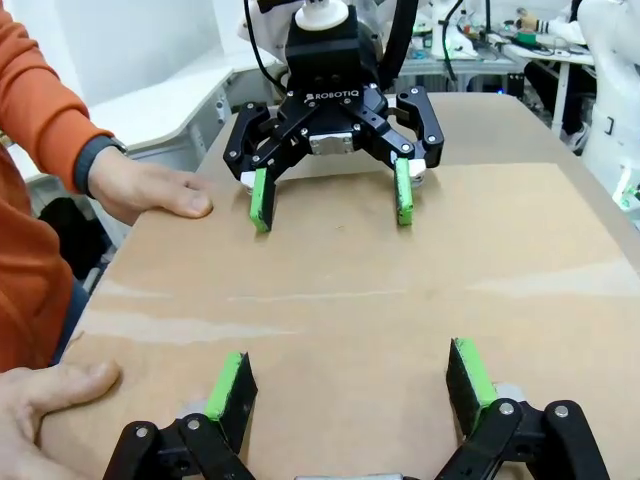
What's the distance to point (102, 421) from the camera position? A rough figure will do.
Roughly 13 centimeters.
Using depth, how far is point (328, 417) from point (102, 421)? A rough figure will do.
Roughly 10 centimeters.
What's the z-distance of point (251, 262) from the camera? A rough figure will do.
Roughly 21 centimeters.
